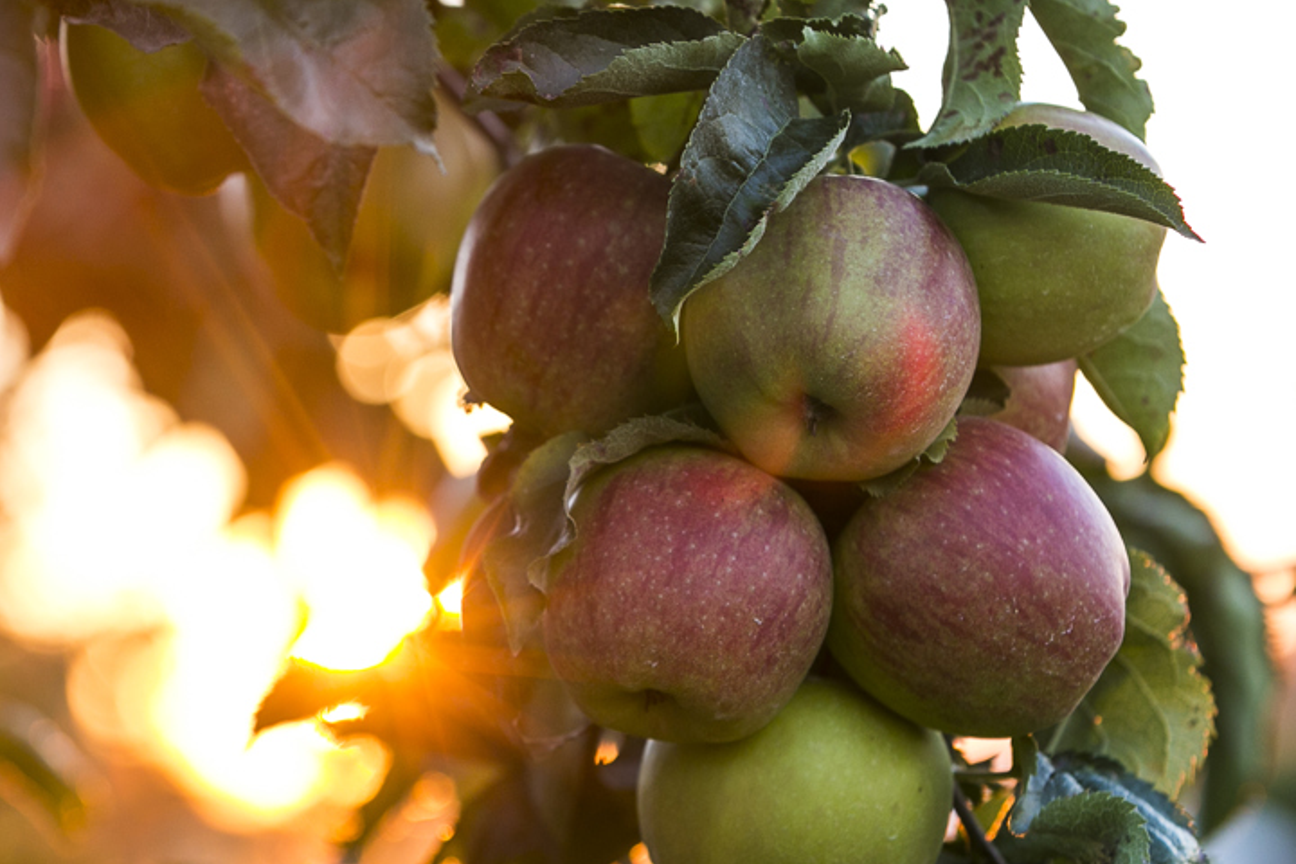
Edge to edge, how wide is the apple seen at x=980, y=587? Give it in inches. Answer in JSON.
Answer: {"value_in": 2.7}
